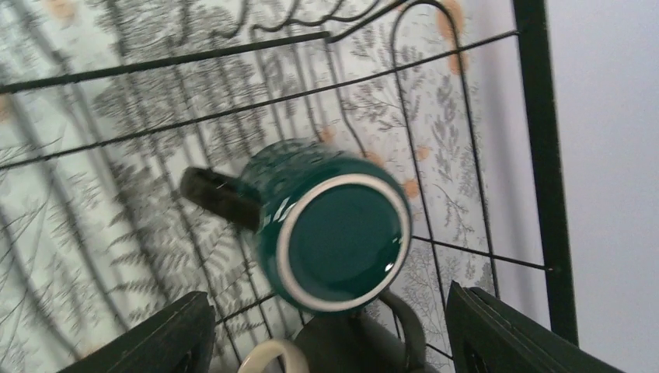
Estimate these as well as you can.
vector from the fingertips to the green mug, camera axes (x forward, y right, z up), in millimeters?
(57, -8, 27)
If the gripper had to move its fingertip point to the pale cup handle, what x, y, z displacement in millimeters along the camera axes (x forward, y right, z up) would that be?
(117, -39, -68)
